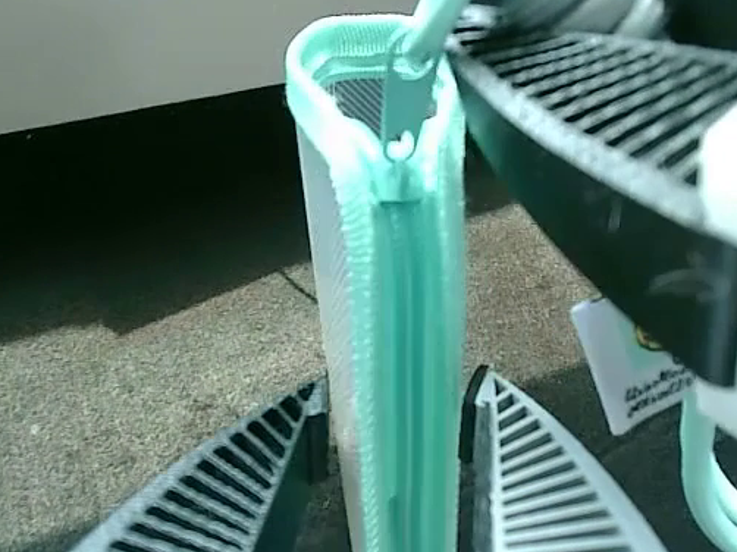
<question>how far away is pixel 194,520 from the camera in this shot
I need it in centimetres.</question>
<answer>9.1 cm</answer>
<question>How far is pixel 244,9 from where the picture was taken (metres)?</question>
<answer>0.394 m</answer>
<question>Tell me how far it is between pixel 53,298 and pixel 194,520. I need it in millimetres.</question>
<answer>290 mm</answer>
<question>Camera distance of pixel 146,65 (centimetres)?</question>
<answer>38.6 cm</answer>
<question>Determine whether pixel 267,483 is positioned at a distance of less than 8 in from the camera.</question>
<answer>yes</answer>
